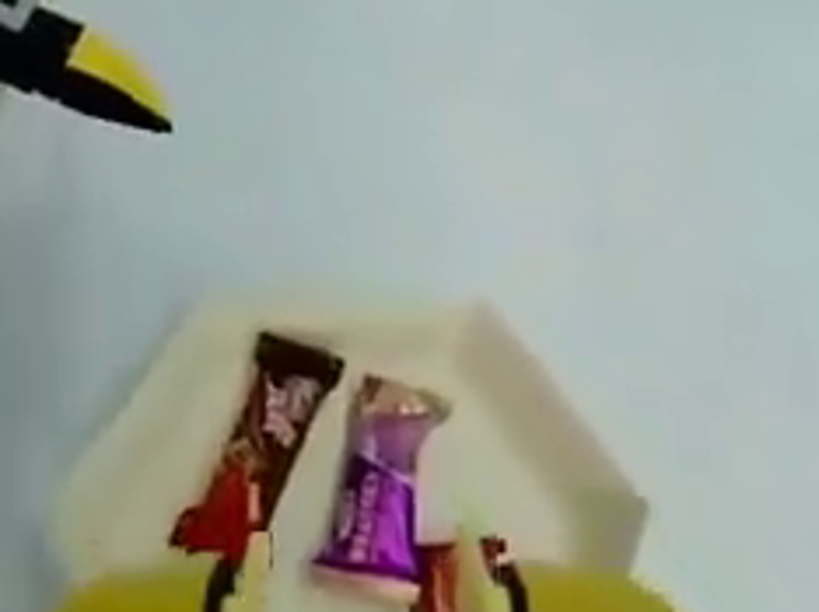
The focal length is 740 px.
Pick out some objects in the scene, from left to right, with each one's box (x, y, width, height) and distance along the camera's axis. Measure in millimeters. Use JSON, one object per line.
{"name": "red candy bar", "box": [172, 332, 171, 228], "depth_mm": 287}
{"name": "purple candy bar", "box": [312, 378, 136, 227], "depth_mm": 249}

